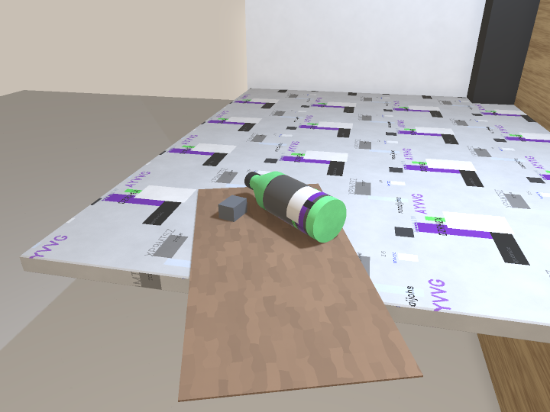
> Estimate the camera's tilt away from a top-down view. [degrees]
About 64 degrees.
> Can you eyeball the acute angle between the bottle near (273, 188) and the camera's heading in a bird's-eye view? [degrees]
About 38 degrees.
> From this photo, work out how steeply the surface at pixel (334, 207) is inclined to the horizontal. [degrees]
About 90 degrees.
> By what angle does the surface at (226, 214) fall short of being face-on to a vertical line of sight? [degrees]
About 90 degrees.
